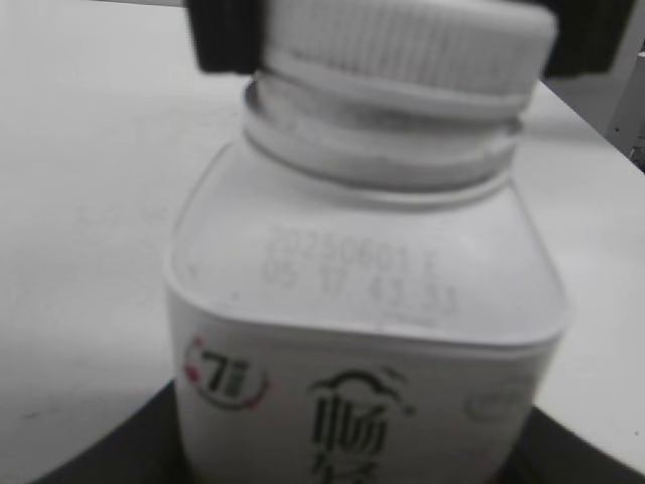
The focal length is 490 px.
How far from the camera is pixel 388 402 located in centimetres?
6.4

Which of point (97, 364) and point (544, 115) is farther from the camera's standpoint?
point (544, 115)

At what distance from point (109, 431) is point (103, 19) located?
1.637ft

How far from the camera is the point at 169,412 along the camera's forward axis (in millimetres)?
84

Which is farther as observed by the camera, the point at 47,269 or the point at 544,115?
the point at 544,115

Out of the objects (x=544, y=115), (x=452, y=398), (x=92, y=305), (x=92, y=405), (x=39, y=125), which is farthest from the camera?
(x=544, y=115)

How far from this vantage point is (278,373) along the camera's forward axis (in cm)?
6.2

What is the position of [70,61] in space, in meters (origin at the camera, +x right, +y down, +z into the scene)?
(-0.204, -0.133, 0.405)

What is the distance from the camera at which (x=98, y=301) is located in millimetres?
181

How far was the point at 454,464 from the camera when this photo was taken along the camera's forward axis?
7.1 cm

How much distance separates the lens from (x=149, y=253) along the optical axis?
20.8cm

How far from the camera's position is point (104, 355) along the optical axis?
0.16m

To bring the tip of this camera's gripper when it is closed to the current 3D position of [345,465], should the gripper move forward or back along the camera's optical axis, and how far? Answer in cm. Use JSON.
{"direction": "back", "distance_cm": 5.2}

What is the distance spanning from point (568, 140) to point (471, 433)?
1.065ft

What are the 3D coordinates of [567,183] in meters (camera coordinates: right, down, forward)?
(0.144, -0.025, 0.293)

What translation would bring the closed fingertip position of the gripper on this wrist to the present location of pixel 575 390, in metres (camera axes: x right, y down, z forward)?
(0.080, 0.019, 0.044)

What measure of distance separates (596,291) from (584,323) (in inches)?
0.96

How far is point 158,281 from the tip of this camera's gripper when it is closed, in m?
0.10

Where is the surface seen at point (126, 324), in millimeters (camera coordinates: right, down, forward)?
(-68, 34, 173)

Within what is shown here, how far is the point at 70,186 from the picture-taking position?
247mm

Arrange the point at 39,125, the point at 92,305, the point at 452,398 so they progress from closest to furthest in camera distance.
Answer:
the point at 452,398, the point at 92,305, the point at 39,125

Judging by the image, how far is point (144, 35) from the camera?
48.7 centimetres

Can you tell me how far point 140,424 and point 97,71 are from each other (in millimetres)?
375

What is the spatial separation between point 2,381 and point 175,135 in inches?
7.41

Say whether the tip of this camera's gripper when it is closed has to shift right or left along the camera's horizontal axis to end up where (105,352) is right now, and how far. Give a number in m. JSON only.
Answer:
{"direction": "left", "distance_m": 0.073}

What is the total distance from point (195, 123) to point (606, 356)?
0.857ft

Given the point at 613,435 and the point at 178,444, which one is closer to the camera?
the point at 178,444
